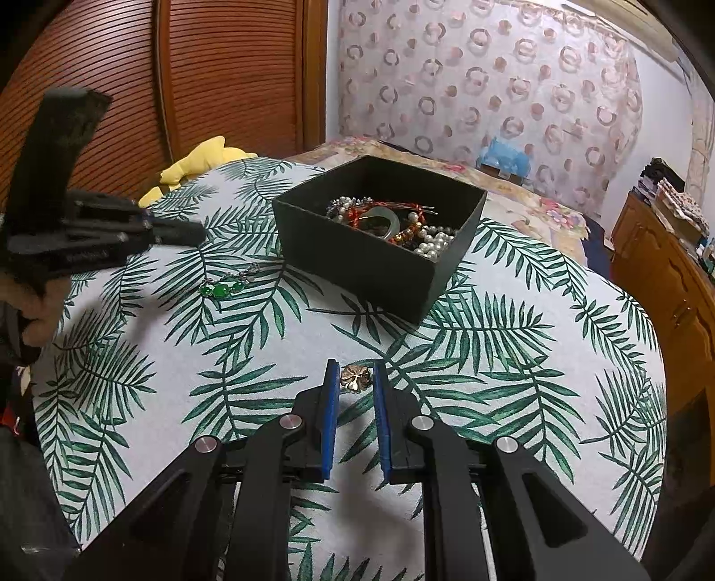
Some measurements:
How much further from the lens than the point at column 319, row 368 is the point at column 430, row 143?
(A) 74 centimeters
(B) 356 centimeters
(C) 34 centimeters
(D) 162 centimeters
(D) 162 centimeters

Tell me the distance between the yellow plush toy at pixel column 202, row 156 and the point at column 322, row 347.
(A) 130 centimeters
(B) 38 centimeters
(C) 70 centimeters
(C) 70 centimeters

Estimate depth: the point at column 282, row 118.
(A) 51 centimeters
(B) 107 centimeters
(B) 107 centimeters

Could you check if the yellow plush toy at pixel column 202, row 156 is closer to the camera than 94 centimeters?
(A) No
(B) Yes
(B) Yes

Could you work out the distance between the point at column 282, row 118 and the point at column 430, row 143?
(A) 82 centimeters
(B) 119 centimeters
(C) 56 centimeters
(B) 119 centimeters

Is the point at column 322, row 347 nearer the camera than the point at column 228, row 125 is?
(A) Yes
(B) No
(A) Yes

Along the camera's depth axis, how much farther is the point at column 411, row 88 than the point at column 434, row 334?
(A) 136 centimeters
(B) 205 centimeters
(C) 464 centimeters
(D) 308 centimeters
(A) 136 centimeters

